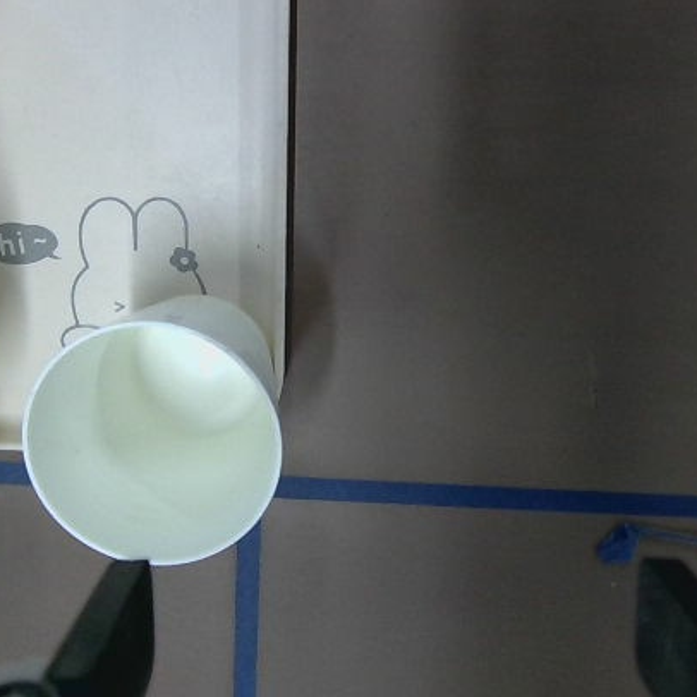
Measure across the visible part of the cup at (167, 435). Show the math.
True span ≈ 7.9 cm
Opposite edges: (37, 490), (275, 391)
Span in the image = √((275 − 37)² + (490 − 391)²) = 258 px
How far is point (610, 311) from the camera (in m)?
0.315
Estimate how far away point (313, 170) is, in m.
0.304
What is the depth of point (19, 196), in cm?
30.4
